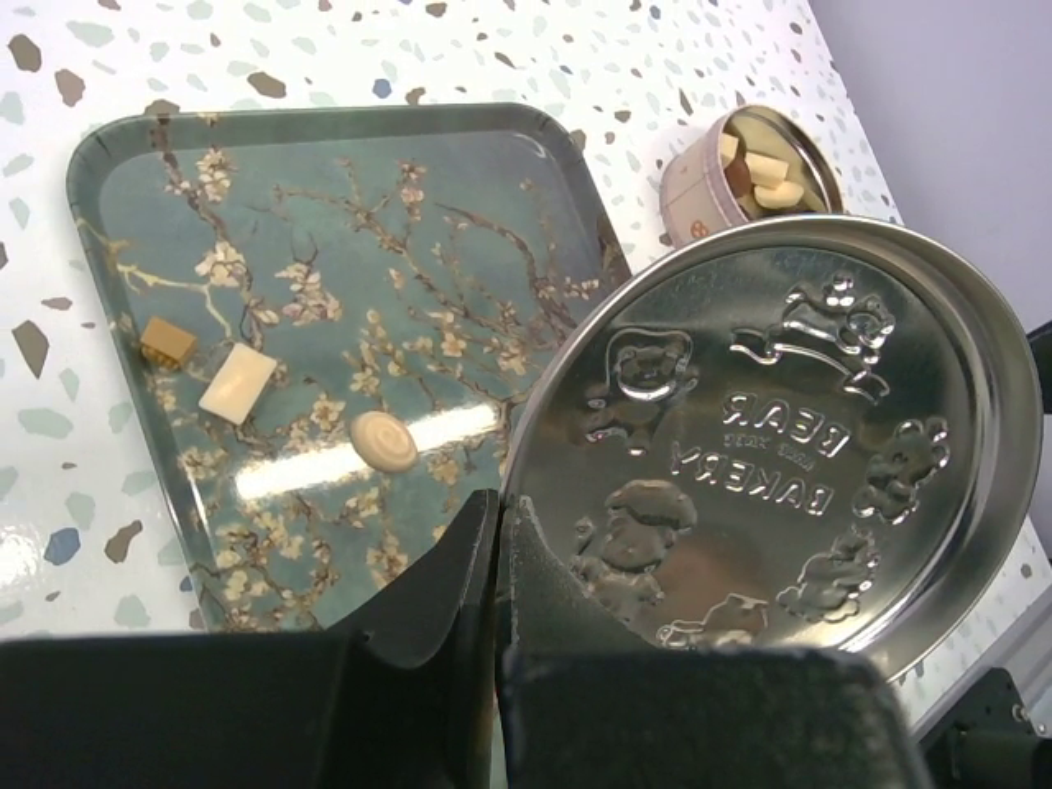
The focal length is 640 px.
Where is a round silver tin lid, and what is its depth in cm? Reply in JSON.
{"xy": [773, 444], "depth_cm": 15.9}
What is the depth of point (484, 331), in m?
0.39
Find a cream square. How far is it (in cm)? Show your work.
Pixel: (237, 382)
Edges: (218, 416), (258, 350)
Span in pixels = √((258 − 218)² + (416 − 350)²) = 77 px
Actual span ≈ 3.7 cm
Distance = focal length × actual span / span in pixels = 640 × 3.7 / 77 = 30.8 cm
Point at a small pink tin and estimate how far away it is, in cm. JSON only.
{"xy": [747, 165], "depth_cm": 53.0}
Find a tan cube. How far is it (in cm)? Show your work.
Pixel: (166, 341)
Edges: (156, 363), (175, 325)
Span in pixels = √((175 − 156)² + (363 − 325)²) = 42 px
Actual span ≈ 2.0 cm
Distance = focal length × actual span / span in pixels = 640 × 2.0 / 42 = 30.5 cm
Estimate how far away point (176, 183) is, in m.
0.33
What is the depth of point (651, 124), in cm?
52.4
